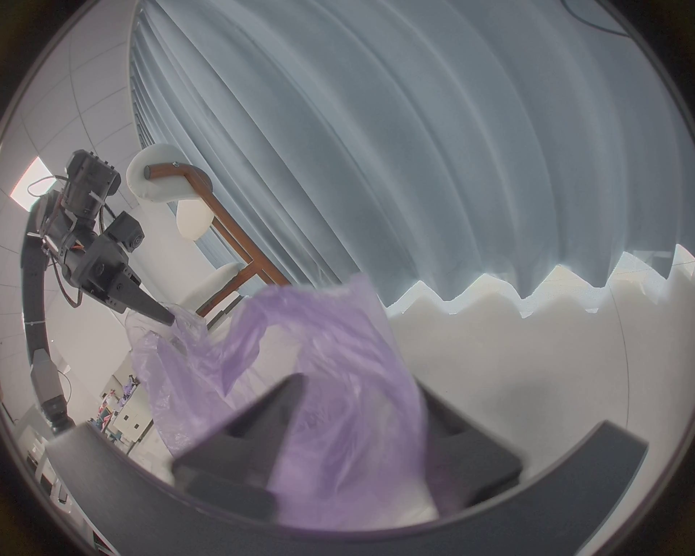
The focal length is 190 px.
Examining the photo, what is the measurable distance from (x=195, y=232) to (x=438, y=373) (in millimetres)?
865

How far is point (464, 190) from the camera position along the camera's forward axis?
0.335 m

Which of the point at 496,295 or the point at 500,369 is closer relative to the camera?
the point at 500,369

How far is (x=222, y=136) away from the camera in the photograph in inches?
19.94

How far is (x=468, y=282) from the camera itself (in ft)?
1.431

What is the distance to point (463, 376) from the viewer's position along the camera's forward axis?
313 millimetres

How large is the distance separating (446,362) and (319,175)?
0.528 m

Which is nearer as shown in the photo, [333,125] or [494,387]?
[494,387]

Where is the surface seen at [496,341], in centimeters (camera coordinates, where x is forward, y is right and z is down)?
(31.7, 31.3, 13.2)

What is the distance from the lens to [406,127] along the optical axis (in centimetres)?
28.5

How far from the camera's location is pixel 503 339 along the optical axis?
0.308 m

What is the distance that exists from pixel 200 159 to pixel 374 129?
95.9 centimetres

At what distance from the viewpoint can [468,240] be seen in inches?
15.30

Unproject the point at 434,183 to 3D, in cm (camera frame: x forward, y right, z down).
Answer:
(33.3, 17.7, -19.1)

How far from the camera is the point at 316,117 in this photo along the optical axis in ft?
1.156

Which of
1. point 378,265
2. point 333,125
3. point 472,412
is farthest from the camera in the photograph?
point 378,265

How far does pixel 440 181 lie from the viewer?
332 millimetres

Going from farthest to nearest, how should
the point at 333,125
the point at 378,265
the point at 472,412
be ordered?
the point at 378,265
the point at 333,125
the point at 472,412

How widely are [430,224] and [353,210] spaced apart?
20.2 centimetres

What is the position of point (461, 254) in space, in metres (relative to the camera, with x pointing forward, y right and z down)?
(0.402, 0.272, -0.056)

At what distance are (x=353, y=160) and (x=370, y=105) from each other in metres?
0.150

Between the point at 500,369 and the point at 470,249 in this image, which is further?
the point at 470,249

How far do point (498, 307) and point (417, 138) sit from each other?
41.2 centimetres
